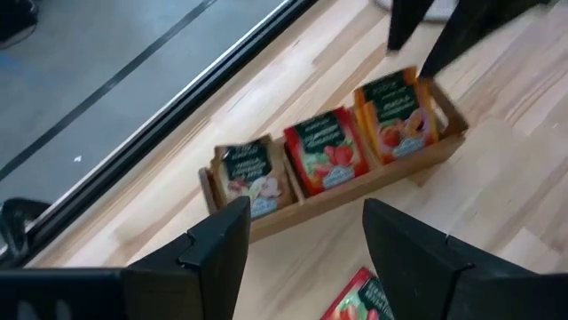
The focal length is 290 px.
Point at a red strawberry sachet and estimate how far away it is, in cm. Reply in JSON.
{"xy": [324, 146], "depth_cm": 27.6}
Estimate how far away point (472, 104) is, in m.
0.320
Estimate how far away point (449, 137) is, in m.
0.261
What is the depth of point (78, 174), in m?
1.420
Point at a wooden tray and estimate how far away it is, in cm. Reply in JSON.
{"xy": [311, 205], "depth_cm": 27.1}
